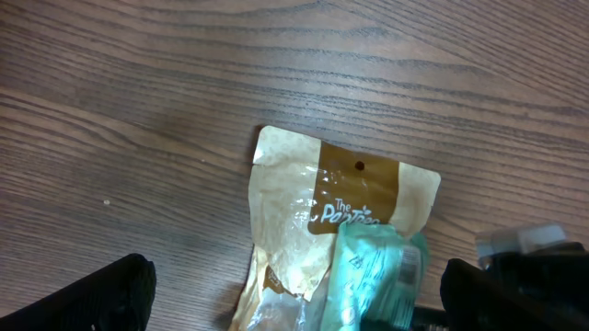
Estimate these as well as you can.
Is the teal packet still farther away than 4 centimetres along the line the tool tip is pointing? Yes or no?
yes
With respect to the gripper, is the teal packet located on the left or on the right?
right
